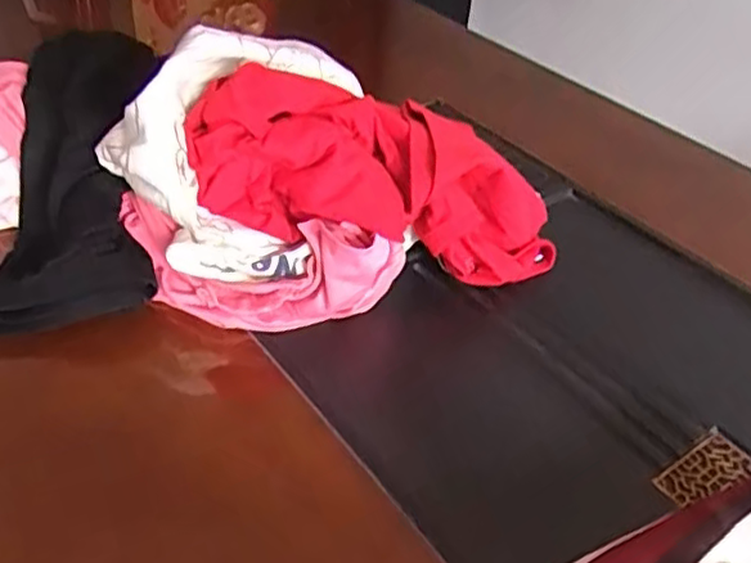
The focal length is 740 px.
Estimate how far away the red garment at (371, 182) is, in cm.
54.7
